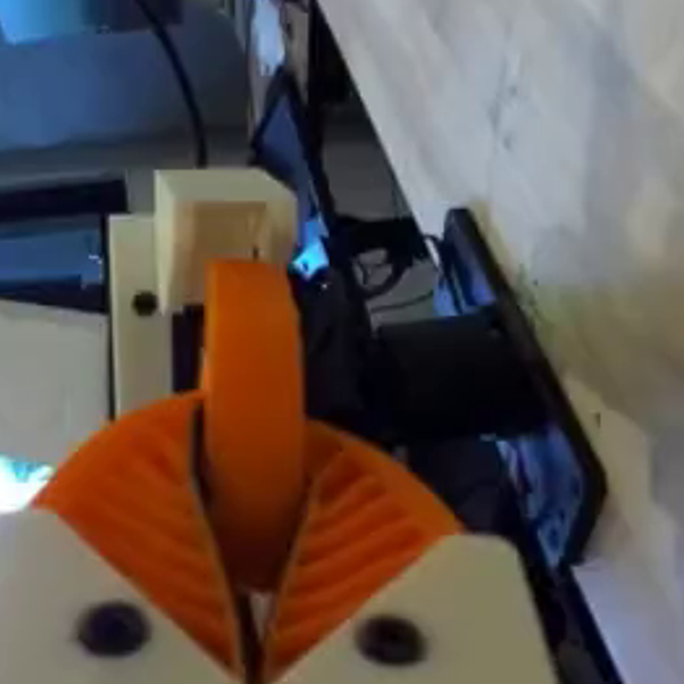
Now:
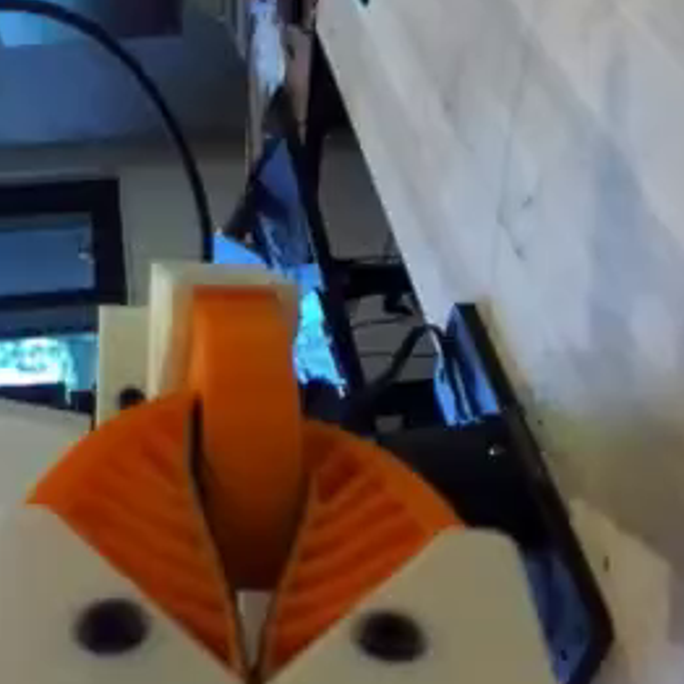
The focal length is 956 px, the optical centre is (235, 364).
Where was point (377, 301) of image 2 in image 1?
[383, 258]
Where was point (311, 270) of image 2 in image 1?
[315, 219]
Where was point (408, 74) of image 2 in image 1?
[399, 4]
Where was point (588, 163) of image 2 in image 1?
[566, 39]
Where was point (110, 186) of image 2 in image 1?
[118, 186]
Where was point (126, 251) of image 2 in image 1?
hidden
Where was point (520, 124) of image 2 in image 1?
[503, 20]
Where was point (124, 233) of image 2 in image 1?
hidden
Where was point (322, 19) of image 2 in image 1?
out of view
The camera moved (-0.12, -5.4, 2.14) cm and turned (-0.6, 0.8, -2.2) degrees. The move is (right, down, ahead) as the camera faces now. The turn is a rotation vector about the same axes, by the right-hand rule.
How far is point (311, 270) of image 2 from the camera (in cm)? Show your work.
In image 1: (315, 219)
Lens distortion: small
Corrected for the turn = (315, 219) rotated by (0.6, -0.8, 2.2) degrees = (307, 212)
Disparity in y = 212 − 270 = -58 px
Pixels from centre = 212 − 364 = -152 px
Depth = (focal length × move down − pixels from centre × move ahead) ÷ disparity = (956 × (-5.4) − (-152) × 2.14) ÷ (-58) = (-5162.4 − (-325.28)) ÷ (-58) = -4837.12 ÷ (-58) = 83.4 cm
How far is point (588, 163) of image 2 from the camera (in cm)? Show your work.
In image 1: (566, 39)
Lens distortion: small
Corrected for the turn = (566, 39) rotated by (0.6, -0.8, 2.2) degrees = (565, 42)
Disparity in y = 42 − 163 = -121 px
Pixels from centre = 42 − 364 = -322 px
Depth = (focal length × move down − pixels from centre × move ahead) ÷ disparity = (956 × (-5.4) − (-322) × 2.14) ÷ (-121) = (-5162.4 − (-689.08)) ÷ (-121) = -4473.32 ÷ (-121) = 37.0 cm
